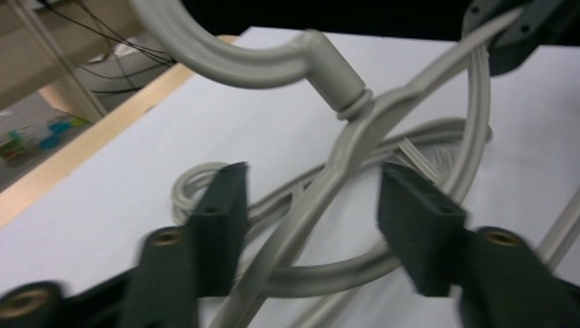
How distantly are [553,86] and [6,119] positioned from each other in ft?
7.584

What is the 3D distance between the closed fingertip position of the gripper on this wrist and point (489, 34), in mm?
91

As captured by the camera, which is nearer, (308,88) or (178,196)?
(178,196)

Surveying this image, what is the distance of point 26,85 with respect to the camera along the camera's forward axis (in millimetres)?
1173

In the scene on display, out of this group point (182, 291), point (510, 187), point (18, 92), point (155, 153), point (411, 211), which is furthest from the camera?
point (18, 92)

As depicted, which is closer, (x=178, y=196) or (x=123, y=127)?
(x=178, y=196)

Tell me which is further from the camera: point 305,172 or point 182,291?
point 305,172

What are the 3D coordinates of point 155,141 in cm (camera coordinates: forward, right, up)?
(36.0, -16.4, 2.8)

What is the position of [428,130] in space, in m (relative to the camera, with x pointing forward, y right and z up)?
(0.279, 0.131, 0.032)

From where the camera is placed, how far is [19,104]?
173.4 centimetres

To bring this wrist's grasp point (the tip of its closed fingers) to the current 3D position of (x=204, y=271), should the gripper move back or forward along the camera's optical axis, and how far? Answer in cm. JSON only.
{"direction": "back", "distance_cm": 3.9}

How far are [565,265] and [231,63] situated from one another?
0.257 meters

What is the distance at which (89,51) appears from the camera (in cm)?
127.1

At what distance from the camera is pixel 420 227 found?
0.075m

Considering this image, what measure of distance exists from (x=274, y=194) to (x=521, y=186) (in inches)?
8.36

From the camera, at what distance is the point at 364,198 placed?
0.266m

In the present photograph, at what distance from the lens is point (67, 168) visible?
368 mm

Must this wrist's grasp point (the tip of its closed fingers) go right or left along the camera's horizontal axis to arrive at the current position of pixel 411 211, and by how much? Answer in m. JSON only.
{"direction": "right", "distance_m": 0.023}

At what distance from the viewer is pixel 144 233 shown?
27.1 centimetres

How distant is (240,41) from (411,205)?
0.483 meters

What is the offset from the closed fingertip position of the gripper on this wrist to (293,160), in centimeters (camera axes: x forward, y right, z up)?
(19.6, -0.6, 1.1)

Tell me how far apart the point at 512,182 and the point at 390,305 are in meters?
0.157

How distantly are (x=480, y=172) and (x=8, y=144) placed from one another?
1938mm

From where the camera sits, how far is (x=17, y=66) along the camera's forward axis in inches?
44.28

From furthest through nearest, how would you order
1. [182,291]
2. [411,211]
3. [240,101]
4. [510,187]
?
1. [240,101]
2. [510,187]
3. [411,211]
4. [182,291]

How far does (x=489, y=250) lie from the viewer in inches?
2.49

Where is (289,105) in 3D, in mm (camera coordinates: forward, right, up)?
(375, -1, 73)
